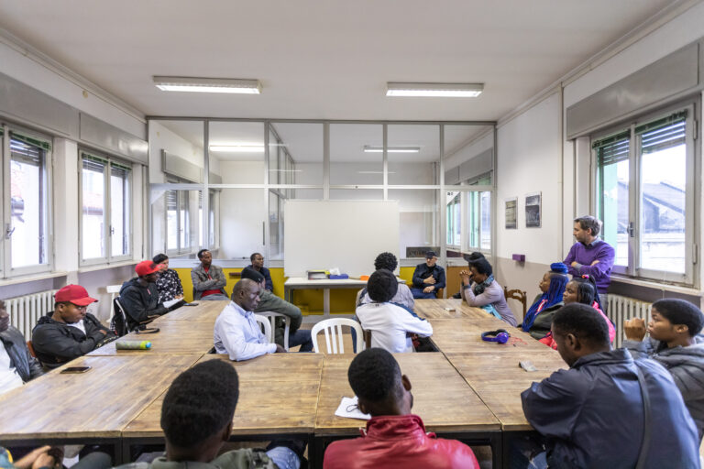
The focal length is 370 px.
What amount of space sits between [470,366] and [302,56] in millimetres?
3407

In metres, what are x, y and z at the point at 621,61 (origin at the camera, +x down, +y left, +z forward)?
(-1.67, -2.60, 3.56)

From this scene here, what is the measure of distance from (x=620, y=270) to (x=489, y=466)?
9.11 feet

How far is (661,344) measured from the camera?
1825mm

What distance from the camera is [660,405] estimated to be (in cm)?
116

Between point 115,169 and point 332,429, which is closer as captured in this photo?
point 332,429

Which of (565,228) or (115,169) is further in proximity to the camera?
(115,169)

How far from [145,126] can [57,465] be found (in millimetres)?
5778

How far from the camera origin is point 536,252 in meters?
5.04

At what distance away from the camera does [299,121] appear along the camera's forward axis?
6113mm

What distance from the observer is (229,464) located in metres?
1.05

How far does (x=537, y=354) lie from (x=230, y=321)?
1831 millimetres

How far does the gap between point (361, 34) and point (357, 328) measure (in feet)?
8.76

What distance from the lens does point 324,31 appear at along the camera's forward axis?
134 inches

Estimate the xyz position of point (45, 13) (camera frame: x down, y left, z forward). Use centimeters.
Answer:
(-186, 257, 310)

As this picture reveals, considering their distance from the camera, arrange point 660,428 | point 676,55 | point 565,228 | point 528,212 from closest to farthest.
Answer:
point 660,428 → point 676,55 → point 565,228 → point 528,212

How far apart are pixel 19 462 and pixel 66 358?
1385mm

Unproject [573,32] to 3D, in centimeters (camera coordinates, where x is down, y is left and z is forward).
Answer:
(-187, -205, 341)

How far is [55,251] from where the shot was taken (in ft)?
13.9

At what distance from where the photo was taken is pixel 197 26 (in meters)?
3.31

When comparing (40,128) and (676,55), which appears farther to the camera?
(40,128)

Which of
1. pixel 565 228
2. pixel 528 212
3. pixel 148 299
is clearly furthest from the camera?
pixel 528 212

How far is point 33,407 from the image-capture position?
156 centimetres
